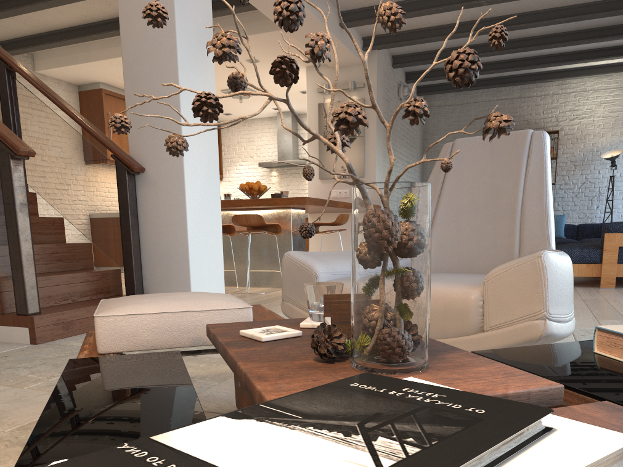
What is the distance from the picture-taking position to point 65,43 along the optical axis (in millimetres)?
7100

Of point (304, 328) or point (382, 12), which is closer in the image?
point (382, 12)

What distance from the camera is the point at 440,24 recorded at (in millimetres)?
7126

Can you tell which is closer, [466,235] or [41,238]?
[466,235]

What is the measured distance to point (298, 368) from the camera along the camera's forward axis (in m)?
0.82

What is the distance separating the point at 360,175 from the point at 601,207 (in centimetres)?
472

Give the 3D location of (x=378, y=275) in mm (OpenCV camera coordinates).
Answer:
(95, 60, 766)

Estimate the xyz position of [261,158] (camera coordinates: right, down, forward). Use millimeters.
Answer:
(-1001, -1474, 11226)

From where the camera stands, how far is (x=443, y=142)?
10.5 metres

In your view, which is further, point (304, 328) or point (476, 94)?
point (476, 94)

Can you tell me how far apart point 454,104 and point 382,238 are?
10.2 m

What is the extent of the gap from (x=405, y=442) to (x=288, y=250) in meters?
5.41

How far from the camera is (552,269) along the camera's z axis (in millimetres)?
1490

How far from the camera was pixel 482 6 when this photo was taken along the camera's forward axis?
6591 mm

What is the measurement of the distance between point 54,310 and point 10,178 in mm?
772

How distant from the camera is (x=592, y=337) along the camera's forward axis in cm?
289

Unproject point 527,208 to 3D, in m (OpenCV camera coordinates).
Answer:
(0.85, -0.09, 2.18)

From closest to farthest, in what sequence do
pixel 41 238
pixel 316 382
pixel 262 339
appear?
pixel 316 382 → pixel 262 339 → pixel 41 238

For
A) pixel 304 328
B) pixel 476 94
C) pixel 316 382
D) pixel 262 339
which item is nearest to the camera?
pixel 316 382

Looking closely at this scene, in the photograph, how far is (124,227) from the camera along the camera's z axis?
12.5 ft

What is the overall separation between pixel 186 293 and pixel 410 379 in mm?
1135

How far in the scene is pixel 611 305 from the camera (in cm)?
409

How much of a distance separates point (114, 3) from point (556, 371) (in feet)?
21.5
